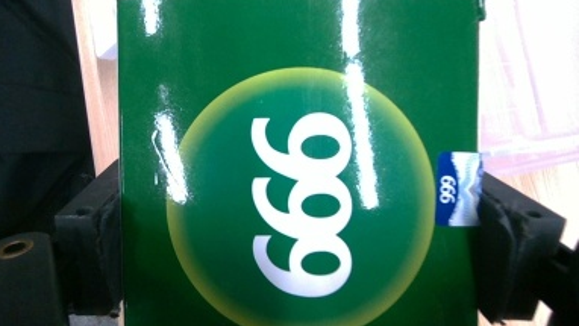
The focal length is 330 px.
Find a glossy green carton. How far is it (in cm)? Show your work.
Location: (299, 90)
Endpoints: (122, 158), (437, 158)
Size in the image = 437 − 122 = 315 px
Actual size ≈ 6.6 cm
Distance from the camera = focal length × actual size / size in the image = 330 × 6.6 / 315 = 6.9 cm
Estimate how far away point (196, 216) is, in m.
0.069
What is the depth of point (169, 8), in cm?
6.8
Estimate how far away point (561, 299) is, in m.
0.061
